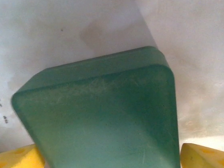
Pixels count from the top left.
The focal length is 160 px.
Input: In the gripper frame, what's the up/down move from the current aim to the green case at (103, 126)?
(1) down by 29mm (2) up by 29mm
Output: 2
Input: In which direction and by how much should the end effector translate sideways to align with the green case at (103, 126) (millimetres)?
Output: left by 4mm
